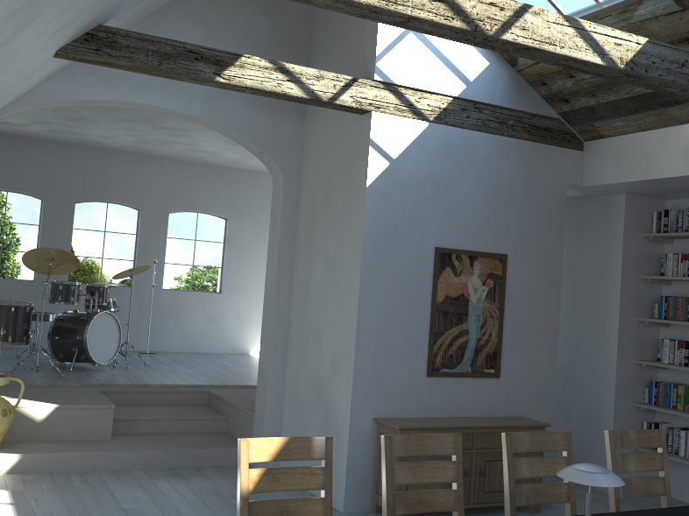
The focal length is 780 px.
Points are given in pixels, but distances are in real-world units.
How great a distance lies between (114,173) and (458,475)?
8749mm

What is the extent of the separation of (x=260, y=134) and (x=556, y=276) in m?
2.92

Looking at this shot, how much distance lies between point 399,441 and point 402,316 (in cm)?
235

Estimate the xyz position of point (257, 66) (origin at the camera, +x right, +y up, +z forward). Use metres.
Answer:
(-0.64, 1.40, 5.62)

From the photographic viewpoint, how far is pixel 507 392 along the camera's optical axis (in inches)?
262

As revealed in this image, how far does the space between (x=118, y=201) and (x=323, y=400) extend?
6314 millimetres

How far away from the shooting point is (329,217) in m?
6.56

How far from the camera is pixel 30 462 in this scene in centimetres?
633

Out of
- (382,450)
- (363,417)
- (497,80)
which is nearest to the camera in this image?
(382,450)

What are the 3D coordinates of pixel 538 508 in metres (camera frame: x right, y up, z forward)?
(1.57, -2.03, 6.39)

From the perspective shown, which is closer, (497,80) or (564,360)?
(497,80)

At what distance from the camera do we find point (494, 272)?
6593mm

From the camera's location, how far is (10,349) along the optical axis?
1042 cm

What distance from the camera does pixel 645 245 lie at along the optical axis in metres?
7.42

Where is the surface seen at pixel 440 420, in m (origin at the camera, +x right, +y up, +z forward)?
(0.75, -1.28, 6.16)

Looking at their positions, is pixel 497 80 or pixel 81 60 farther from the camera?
pixel 497 80

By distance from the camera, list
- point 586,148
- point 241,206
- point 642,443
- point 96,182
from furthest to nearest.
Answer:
point 241,206, point 96,182, point 586,148, point 642,443

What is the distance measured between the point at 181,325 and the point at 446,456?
6785 mm

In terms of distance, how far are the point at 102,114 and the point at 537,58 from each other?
579cm

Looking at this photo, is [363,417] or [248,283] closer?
[363,417]

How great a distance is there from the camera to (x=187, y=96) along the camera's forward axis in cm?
666

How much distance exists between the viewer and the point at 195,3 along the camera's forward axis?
6.68 m

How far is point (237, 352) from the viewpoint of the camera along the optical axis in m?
12.3
